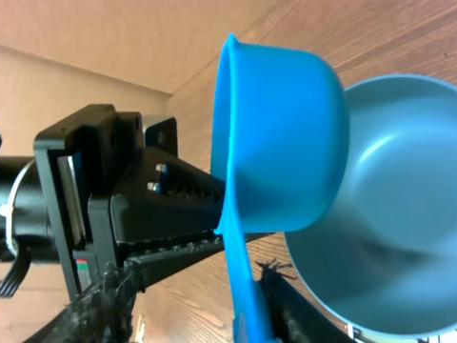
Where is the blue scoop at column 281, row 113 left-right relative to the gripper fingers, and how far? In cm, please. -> right by 2.8 cm
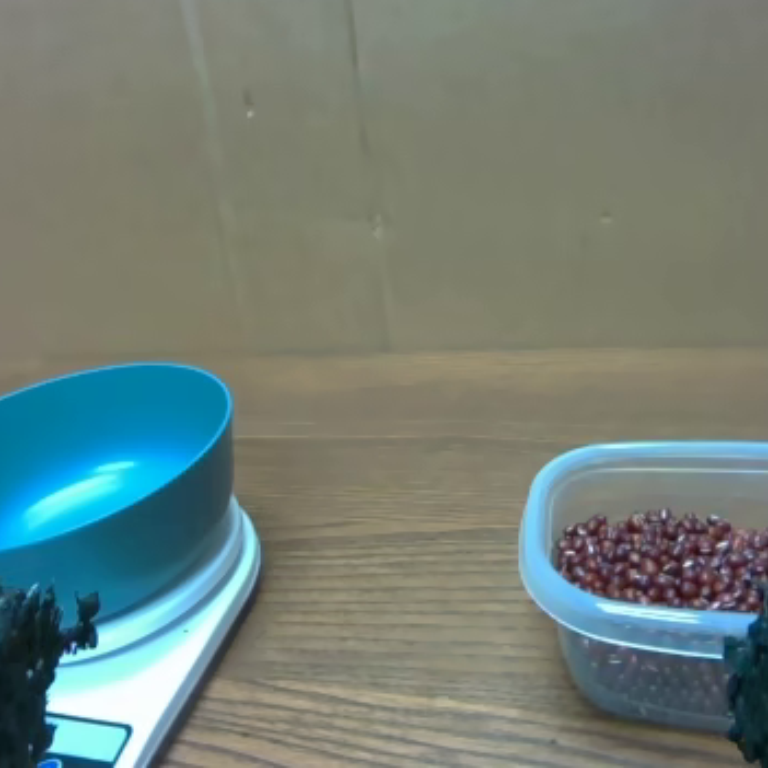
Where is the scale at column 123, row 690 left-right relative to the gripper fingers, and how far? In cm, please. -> left by 12.3 cm
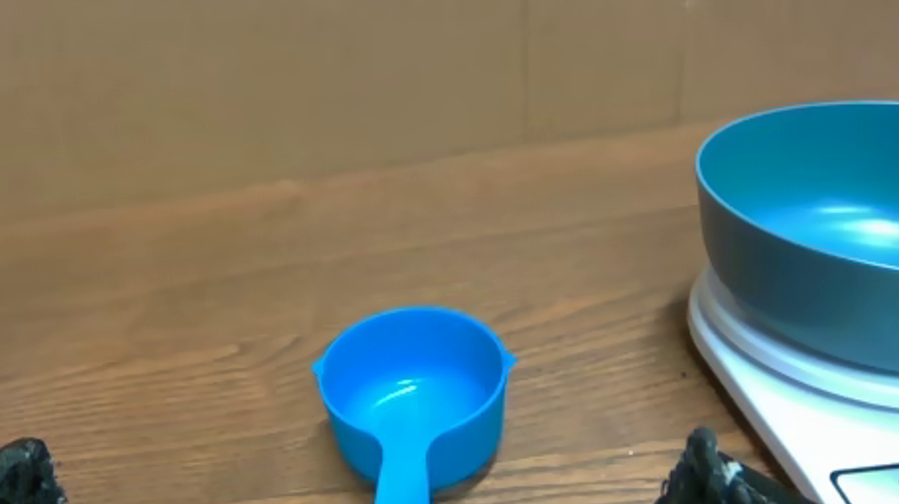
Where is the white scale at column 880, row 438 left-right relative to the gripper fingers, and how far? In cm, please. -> right by 20.5 cm
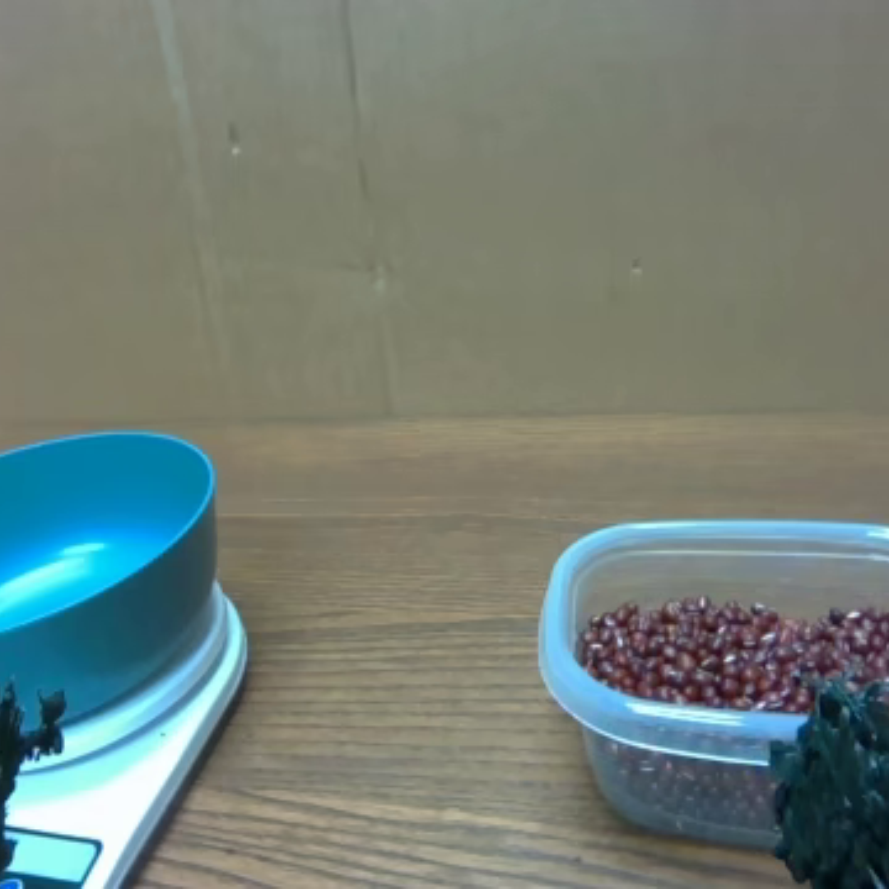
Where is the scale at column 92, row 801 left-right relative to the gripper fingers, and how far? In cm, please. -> left by 12.3 cm
